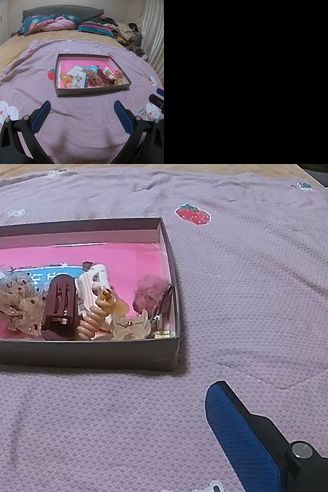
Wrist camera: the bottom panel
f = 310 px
Please compare the quilt at x=84, y=472 and the hair clip at x=59, y=308 and say which is nearer to the camera.
Answer:
The quilt
So how far away from us is the bow at x=14, y=299 in this picture, in millimetres? No need to be exact. Don't use digits.
Answer:
Two hundred eighty-six millimetres
From the quilt at x=84, y=472, how far is the hair clip at x=59, y=308, in millimetres? No need to be exact. Don't use digits.
Answer:
One hundred fifty-eight millimetres
farther from camera: pixel x=213, y=235 than pixel x=176, y=434? (yes/no)
Answer:
Yes
For pixel x=143, y=206 and pixel x=183, y=447, whose distance to the camera is larger?
Answer:
Pixel x=143, y=206
